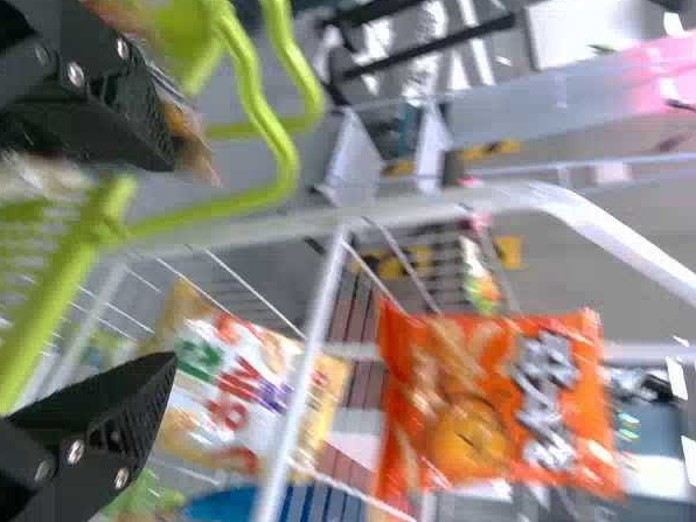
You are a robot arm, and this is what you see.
depth at point (x=249, y=232): 40.9 cm
depth at point (x=110, y=81): 12.3 cm
depth at point (x=84, y=75): 11.2 cm
depth at point (x=127, y=124): 13.1 cm
depth at point (x=500, y=380): 39.2 cm
depth at point (x=429, y=389): 38.1 cm
